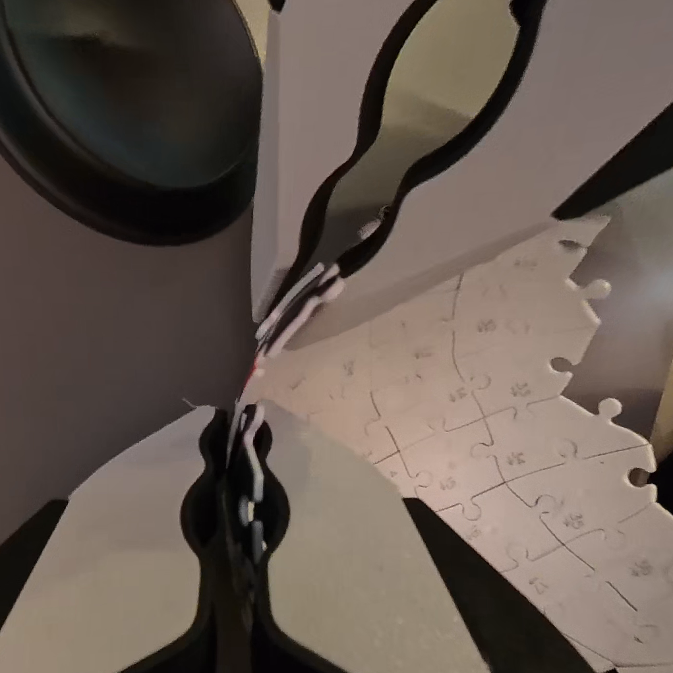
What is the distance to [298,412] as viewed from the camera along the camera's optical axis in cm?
16.3

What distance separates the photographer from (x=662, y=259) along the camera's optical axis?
1.269 feet

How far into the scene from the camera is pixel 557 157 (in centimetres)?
10.4

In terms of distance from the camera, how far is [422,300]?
0.552 ft

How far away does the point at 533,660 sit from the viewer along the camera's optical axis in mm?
66

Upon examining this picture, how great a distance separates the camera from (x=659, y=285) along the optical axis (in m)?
0.38

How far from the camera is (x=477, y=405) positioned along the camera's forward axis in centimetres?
17.9

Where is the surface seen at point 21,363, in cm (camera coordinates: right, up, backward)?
(-8.0, -0.7, -12.2)

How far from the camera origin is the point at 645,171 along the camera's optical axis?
10.4 cm

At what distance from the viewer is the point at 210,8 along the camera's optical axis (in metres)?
0.17

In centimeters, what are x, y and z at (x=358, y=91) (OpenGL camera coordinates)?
(0.1, 4.0, -10.6)

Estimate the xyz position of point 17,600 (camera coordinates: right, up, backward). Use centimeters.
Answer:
(-4.5, -3.7, -6.1)
